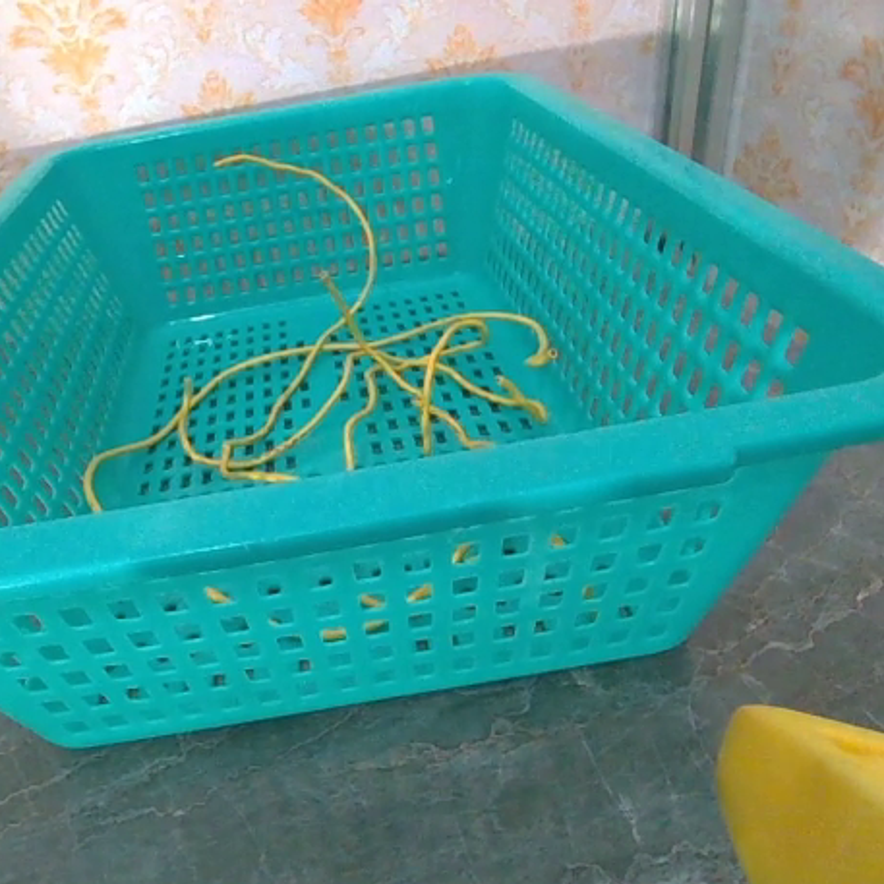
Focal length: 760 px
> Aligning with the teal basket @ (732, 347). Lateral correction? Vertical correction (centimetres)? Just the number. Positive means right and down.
(10.6, -1.0)
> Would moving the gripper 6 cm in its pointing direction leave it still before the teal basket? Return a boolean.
True
